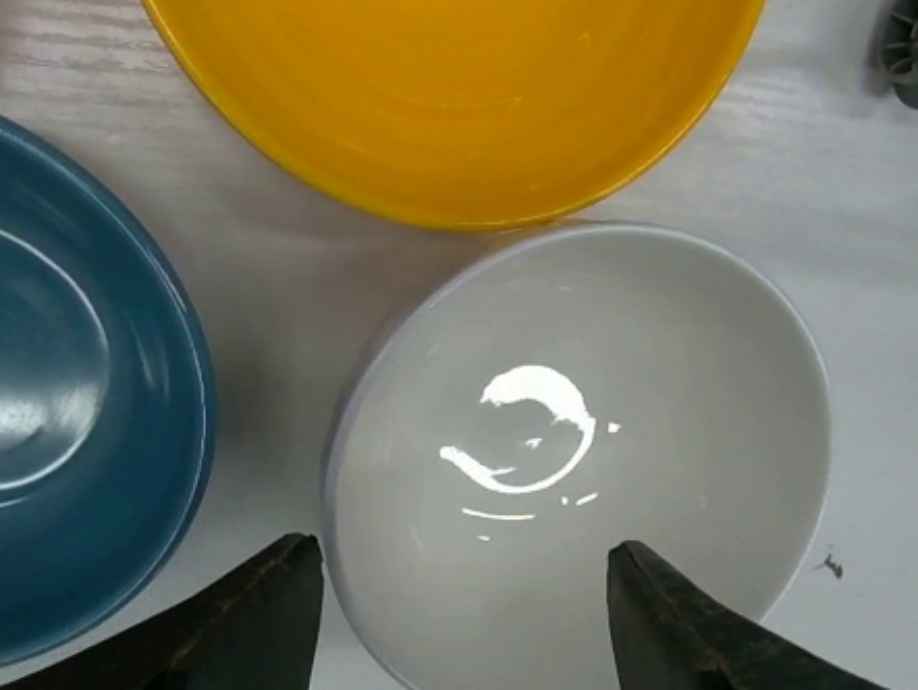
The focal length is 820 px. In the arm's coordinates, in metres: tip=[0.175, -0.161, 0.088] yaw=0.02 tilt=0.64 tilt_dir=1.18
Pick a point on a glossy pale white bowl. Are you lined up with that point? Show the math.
Glossy pale white bowl: pixel (609, 385)
Going straight down, the gripper lands at: (406, 465)
Gap right in the picture ~ 0.061 m
Gap up in the picture ~ 0.014 m
Picture right, in the arm's axes = (cos(yaw), sin(yaw)) = (cos(0.02), sin(0.02)) = (1.000, 0.020)
Picture up, in the arm's axes = (-sin(yaw), cos(yaw)) = (-0.020, 1.000)
Move = gap right * picture right + gap up * picture up = 0.061 * (1.000, 0.020) + 0.014 * (-0.020, 1.000) = (0.061, 0.015) m
Goal = tip + move = (0.175, -0.161) + (0.061, 0.015) = (0.236, -0.146) m
Distance to move = sqrt(0.061**2 + 0.015**2) = 0.063 m
Lined up (within 0.02 m)? 0.063 >= 0.02, so no
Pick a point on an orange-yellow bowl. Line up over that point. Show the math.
Orange-yellow bowl: pixel (439, 92)
Going straight down, the gripper lands at: (406, 465)
Gap right in the picture ~ 0.009 m
Gap up in the picture ~ 0.085 m
Picture right, in the arm's axes = (cos(yaw), sin(yaw)) = (cos(0.02), sin(0.02)) = (1.000, 0.020)
Picture up, in the arm's axes = (-sin(yaw), cos(yaw)) = (-0.020, 1.000)
Move = gap right * picture right + gap up * picture up = 0.009 * (1.000, 0.020) + 0.085 * (-0.020, 1.000) = (0.007, 0.085) m
Goal = tip + move = (0.175, -0.161) + (0.007, 0.085) = (0.182, -0.076) m
Distance to move = sqrt(0.007**2 + 0.085**2) = 0.085 m
Already lined up (within 0.02 m)? 0.085 >= 0.02, so no
